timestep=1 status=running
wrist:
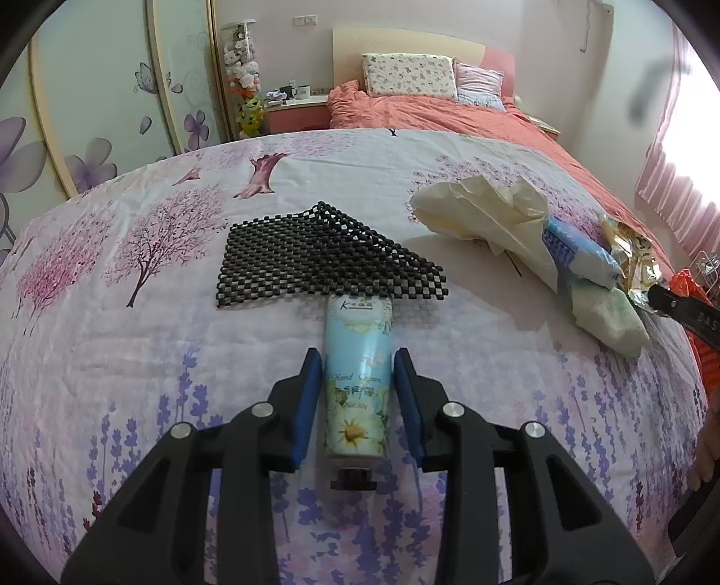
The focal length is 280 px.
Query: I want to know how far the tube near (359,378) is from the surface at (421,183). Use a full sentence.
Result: From the tube near (359,378) to the surface at (421,183) it is 19.2 cm.
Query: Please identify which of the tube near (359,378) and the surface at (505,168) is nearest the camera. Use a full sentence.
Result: Of the tube near (359,378) and the surface at (505,168), nearest the camera position is the tube near (359,378).
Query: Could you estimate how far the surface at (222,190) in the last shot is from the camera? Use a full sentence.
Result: The camera is separated from the surface at (222,190) in the last shot by 22.9 cm.
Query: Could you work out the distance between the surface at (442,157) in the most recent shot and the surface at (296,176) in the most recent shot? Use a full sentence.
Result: From the surface at (442,157) in the most recent shot to the surface at (296,176) in the most recent shot it is 16.3 cm.
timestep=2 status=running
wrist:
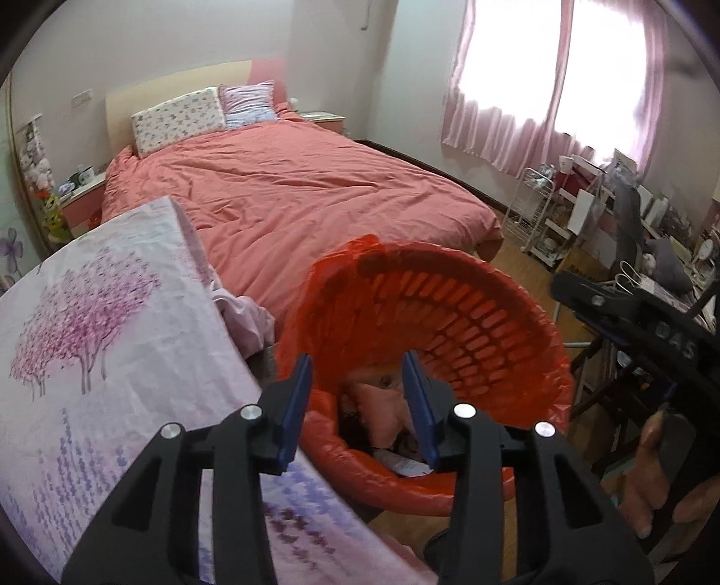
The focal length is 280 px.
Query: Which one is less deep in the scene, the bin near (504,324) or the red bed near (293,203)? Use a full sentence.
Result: Between the bin near (504,324) and the red bed near (293,203), the lens is nearest to the bin.
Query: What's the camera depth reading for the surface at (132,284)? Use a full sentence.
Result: Along the camera's viewing axis, the surface at (132,284) is 21.2 cm out.
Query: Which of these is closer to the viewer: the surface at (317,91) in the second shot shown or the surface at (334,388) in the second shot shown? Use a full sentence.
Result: Of the surface at (317,91) in the second shot shown and the surface at (334,388) in the second shot shown, the shallower in depth is the surface at (334,388) in the second shot shown.
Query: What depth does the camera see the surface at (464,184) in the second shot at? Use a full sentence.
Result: The distance from the camera to the surface at (464,184) in the second shot is 226.4 cm.
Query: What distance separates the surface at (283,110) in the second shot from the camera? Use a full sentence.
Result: From the lens, the surface at (283,110) in the second shot is about 179.7 cm away.
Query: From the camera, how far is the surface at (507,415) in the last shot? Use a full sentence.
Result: From where the picture was taken, the surface at (507,415) in the last shot is about 25.8 cm away.
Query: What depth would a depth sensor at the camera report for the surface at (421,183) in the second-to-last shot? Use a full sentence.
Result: The surface at (421,183) in the second-to-last shot appears at a camera distance of 23.3 cm.
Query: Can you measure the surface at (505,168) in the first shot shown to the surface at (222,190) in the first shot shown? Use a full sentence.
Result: distance from the surface at (505,168) in the first shot shown to the surface at (222,190) in the first shot shown is roughly 31.3 cm
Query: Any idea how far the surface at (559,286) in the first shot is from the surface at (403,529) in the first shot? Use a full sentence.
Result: The distance from the surface at (559,286) in the first shot to the surface at (403,529) in the first shot is 17.8 cm.
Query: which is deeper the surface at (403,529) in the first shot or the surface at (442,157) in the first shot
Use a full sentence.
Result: Of the surface at (403,529) in the first shot and the surface at (442,157) in the first shot, the one farther from the camera is the surface at (442,157) in the first shot.
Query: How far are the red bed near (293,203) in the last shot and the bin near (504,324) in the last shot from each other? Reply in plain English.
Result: Straight-line distance, the red bed near (293,203) in the last shot to the bin near (504,324) in the last shot: 74.4 cm.
